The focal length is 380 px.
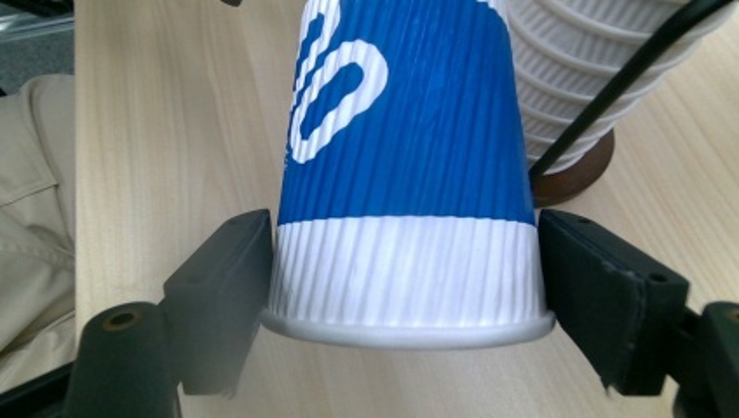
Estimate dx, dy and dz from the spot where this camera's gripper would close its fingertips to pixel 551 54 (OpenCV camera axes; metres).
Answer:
(0.058, -0.063, 0.026)

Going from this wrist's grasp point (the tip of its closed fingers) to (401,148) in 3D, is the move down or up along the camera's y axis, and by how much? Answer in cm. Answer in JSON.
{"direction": "up", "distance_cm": 1.7}

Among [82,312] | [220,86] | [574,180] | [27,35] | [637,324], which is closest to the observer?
[637,324]

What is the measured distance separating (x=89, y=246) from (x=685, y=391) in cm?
23.4

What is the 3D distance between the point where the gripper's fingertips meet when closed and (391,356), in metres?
0.091

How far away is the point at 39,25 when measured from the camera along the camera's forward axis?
1.072 m

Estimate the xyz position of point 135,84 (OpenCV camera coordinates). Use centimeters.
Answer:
(-14.5, -7.7, 23.3)

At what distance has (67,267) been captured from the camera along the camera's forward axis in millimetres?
271

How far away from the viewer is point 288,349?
17.8 centimetres

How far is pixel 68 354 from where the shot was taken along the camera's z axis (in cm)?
24.0

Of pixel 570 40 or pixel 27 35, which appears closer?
pixel 570 40

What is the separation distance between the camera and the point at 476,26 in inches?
2.84

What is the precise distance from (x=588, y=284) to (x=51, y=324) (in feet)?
1.076

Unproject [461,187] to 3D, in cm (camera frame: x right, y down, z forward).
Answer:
(1.6, -0.4, 6.7)

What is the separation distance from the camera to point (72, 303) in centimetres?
27.1

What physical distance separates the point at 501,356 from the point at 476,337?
0.133 m

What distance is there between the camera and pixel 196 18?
258mm

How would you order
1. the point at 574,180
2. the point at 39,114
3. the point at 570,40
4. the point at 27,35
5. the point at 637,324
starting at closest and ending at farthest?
the point at 637,324 → the point at 570,40 → the point at 574,180 → the point at 39,114 → the point at 27,35

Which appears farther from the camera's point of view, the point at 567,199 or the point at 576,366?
the point at 567,199

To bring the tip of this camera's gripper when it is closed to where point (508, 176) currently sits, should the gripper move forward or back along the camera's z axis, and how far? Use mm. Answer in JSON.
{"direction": "back", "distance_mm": 41}

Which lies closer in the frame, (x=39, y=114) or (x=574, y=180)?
(x=574, y=180)

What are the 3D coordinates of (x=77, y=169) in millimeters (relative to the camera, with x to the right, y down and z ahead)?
(-162, -21, 209)

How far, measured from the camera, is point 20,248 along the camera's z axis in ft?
0.827

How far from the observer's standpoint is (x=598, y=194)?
216mm

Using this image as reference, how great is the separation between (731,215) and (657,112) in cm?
7.4

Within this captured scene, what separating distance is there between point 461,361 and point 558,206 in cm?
10.2

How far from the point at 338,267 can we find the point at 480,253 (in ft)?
0.082
